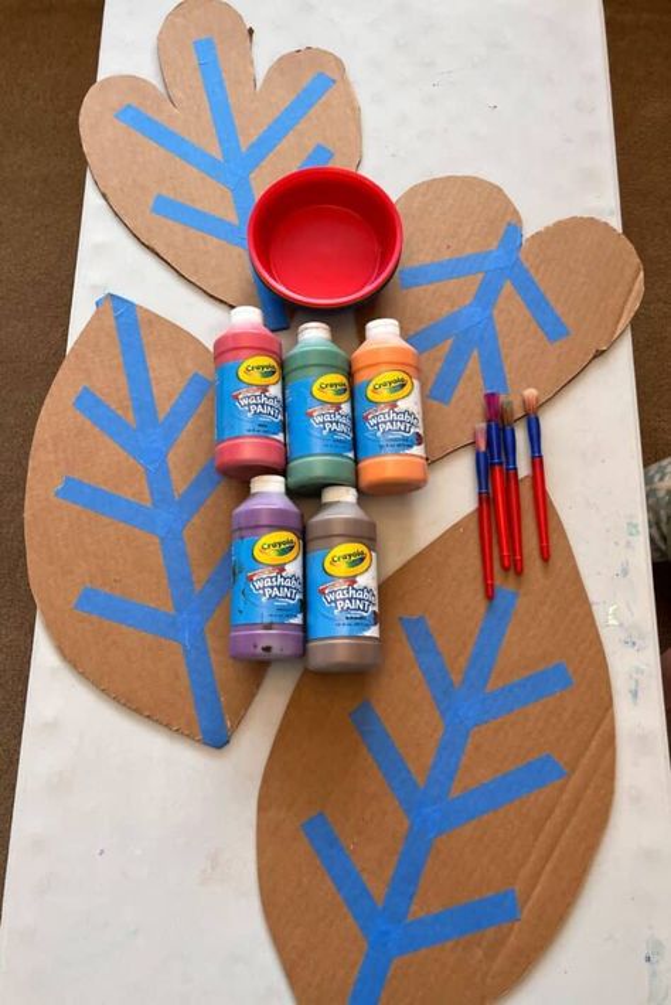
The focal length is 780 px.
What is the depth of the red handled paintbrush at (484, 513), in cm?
76.3
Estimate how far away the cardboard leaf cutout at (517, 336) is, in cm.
82.2
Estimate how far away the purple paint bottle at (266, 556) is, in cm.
68.4
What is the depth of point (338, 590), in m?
0.682
